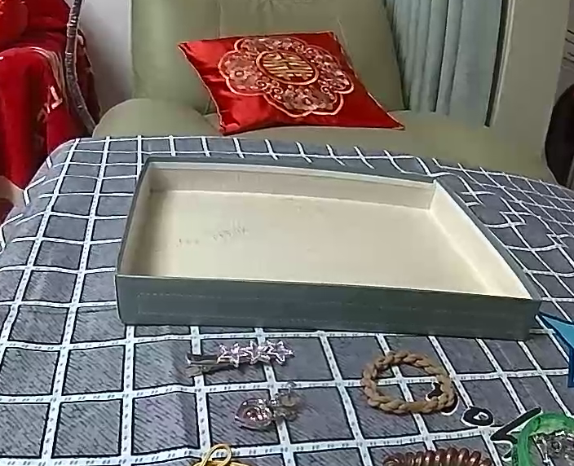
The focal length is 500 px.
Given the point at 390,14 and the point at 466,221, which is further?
the point at 390,14

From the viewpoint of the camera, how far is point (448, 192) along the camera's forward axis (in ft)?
1.58

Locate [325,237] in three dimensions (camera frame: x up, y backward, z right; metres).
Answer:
(-0.003, -0.417, 0.032)

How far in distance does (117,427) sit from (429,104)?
4.816ft

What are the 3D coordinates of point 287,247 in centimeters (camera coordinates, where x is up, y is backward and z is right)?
(-1.1, -39.3, 0.0)

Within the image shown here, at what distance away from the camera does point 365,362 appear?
291 mm

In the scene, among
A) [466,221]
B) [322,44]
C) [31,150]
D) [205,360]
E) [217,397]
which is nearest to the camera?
[217,397]

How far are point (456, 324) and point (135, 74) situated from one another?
47.29 inches

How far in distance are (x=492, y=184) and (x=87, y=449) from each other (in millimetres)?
609

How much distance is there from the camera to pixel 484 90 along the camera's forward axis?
1.37m

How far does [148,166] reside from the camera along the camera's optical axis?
1.483ft

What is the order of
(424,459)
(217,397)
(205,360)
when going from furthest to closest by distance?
(205,360) → (217,397) → (424,459)

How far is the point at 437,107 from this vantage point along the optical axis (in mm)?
1465

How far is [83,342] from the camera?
0.899ft

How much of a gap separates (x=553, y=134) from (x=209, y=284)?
194.2 centimetres

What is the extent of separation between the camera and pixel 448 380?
0.28m

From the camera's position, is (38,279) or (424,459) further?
(38,279)

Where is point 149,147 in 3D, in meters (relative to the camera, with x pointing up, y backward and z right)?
(0.106, -0.584, -0.158)

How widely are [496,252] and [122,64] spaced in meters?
1.58

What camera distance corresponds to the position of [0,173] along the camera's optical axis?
891mm

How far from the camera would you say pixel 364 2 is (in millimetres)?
1454
